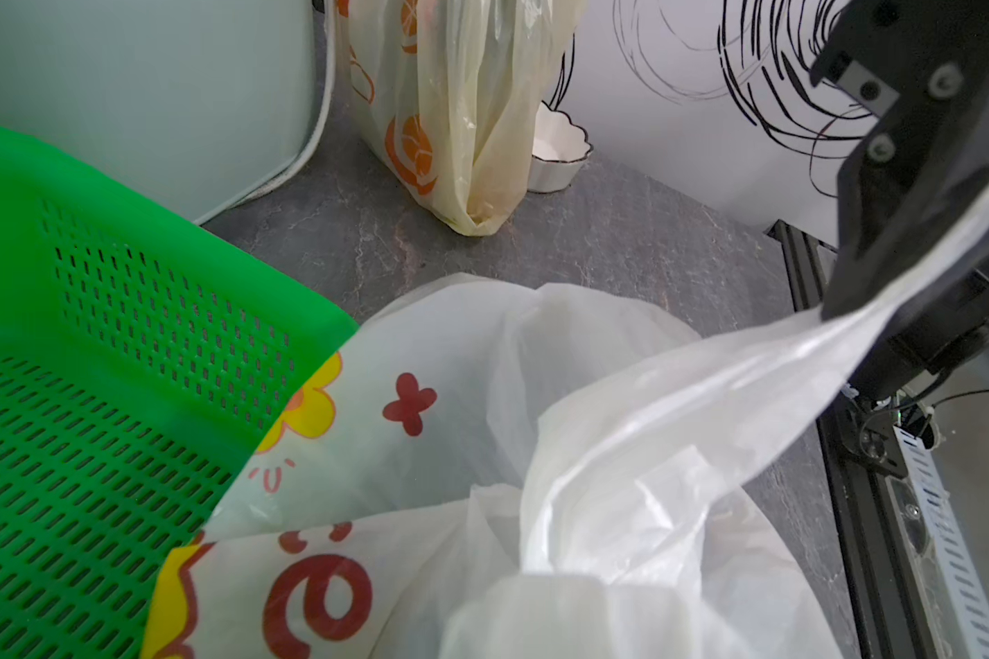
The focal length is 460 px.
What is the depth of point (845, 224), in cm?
12.3
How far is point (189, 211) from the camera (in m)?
0.304
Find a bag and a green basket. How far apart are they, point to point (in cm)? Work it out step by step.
Bag: pixel (459, 10), depth ≈ 32.0 cm
Green basket: pixel (112, 351), depth ≈ 24.1 cm
Gap in the image plane ≈ 27.5 cm
Depth gap = 32.0 - 24.1 = 7.9 cm
Total distance = √(gap in the image plane² + depth gap²) = √(27.5² + 7.9²) = 28.6 cm
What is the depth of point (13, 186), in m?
0.206
